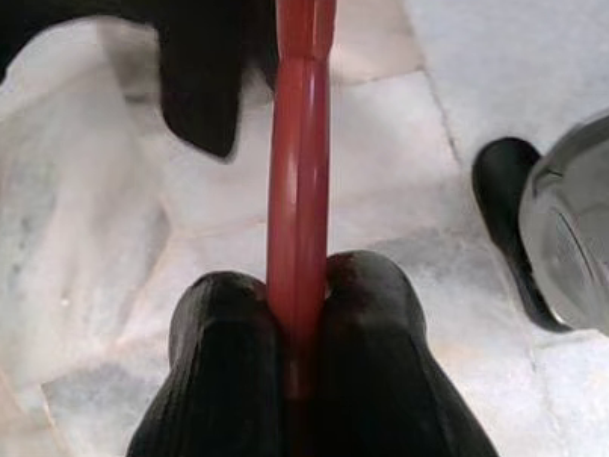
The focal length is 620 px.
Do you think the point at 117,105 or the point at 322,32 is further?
the point at 117,105

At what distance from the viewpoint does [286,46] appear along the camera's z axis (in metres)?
0.085

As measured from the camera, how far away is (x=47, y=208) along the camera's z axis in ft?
2.284

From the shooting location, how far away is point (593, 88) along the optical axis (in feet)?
1.979

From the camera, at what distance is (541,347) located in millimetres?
627

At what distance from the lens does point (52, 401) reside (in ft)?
2.350

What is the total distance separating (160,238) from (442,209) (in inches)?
11.88

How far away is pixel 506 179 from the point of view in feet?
1.928

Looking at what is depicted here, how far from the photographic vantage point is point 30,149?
27.39 inches

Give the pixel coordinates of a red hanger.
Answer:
[299, 186]

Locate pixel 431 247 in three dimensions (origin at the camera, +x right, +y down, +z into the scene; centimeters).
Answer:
(12.7, 2.0, 63.4)

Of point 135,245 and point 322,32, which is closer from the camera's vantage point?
point 322,32

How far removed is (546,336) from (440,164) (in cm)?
20.0

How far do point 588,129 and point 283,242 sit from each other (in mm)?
288

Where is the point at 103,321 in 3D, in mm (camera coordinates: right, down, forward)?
(-235, 109, 695)

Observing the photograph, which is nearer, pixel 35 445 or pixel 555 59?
pixel 555 59

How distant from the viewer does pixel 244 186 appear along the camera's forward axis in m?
0.655

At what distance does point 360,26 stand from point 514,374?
0.382 meters
